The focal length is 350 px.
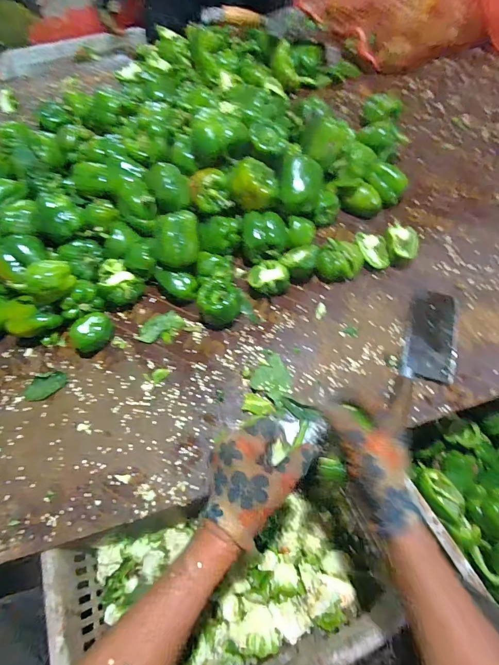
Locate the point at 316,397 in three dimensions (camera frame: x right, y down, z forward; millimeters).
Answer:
(94, 92, 494)

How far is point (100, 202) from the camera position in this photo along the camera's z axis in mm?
608

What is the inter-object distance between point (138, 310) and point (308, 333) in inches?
10.89

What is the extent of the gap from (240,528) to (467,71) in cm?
101.2

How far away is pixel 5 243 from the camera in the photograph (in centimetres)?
50.7

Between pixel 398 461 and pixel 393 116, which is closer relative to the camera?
pixel 398 461

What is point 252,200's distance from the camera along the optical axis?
0.540m

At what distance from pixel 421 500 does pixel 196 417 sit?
1.118 feet

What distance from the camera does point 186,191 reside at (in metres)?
0.561

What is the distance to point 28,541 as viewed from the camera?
42.5 centimetres

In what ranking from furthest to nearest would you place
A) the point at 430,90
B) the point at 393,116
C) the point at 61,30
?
the point at 61,30
the point at 430,90
the point at 393,116

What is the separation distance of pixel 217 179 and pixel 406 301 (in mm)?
350

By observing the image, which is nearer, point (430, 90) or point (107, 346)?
point (107, 346)

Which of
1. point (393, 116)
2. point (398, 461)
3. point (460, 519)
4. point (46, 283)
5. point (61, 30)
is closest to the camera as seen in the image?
point (398, 461)

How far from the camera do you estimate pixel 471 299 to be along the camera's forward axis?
54.5 centimetres

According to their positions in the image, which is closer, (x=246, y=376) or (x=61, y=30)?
(x=246, y=376)

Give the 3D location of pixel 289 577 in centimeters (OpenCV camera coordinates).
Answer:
(5.2, 32.1, 45.9)

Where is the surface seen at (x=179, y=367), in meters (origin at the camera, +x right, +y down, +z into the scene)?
(-0.105, 0.052, 0.529)

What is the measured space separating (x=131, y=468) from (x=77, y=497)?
7.3cm

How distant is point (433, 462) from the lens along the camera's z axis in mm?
621

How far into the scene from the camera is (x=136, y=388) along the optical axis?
20.20 inches

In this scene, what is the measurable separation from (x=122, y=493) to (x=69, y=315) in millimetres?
271

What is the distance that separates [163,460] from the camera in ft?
1.530
